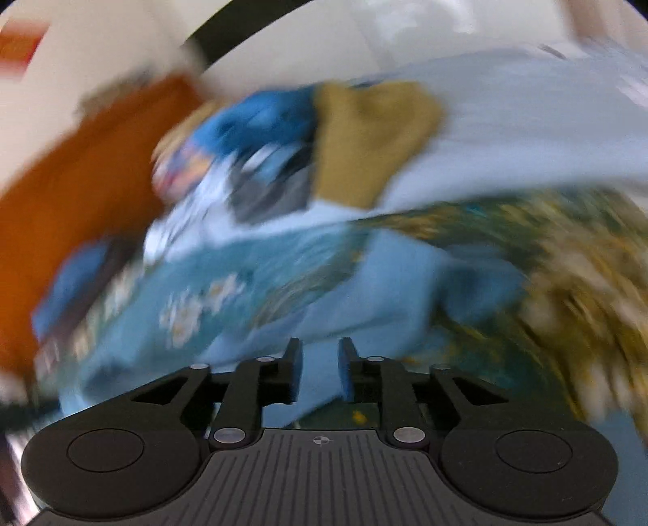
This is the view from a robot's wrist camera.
In the actual world, the spot at pixel (253, 35) is how far from the spot at pixel (400, 162), in cm? No need to be exact.
~167 cm
How far does the spot at pixel (253, 35) lie from the point of view of this shot, in cm? No need to be exact.
~131 cm
From the camera, how far is the spot at pixel (400, 162), in cm? No need to be exact.
~33 cm
Which of the spot at pixel (212, 111) and the spot at pixel (332, 162) is at the front, depth-wise?
the spot at pixel (332, 162)
Need to know the nearer one: the spot at pixel (229, 389) or the spot at pixel (314, 166).
the spot at pixel (229, 389)
how far away is the spot at pixel (309, 66) from the camera in this shot
Measure in cm. No need to be exact.
~139 cm
